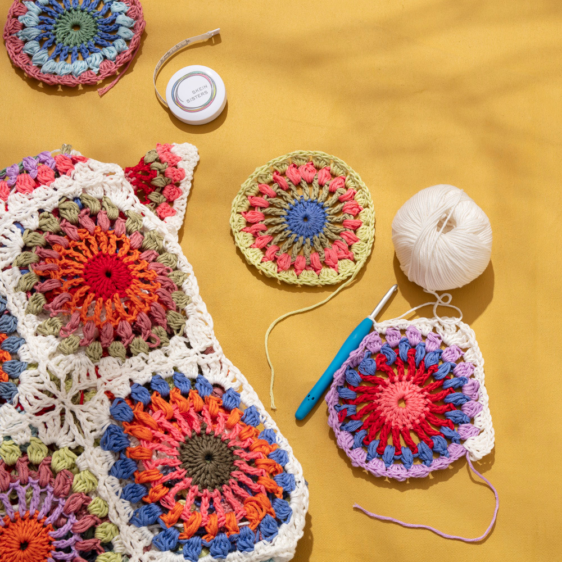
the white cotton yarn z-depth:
641 millimetres
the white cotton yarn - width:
84 millimetres
